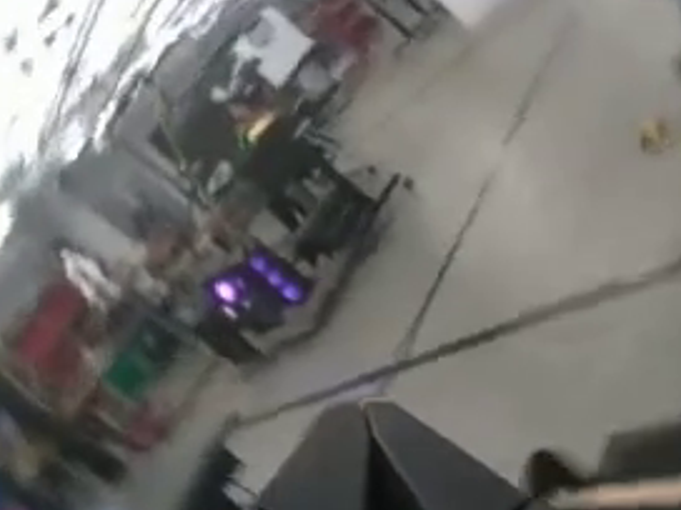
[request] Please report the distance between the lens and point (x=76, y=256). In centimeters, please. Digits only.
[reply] 460.2
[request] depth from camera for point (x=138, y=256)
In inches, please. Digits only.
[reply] 185.1
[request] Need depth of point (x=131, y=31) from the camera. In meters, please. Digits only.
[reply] 4.787
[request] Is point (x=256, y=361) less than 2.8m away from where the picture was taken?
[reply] No
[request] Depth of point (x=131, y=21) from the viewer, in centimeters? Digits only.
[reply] 478.9
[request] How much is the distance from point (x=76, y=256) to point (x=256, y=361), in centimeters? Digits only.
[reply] 122.5
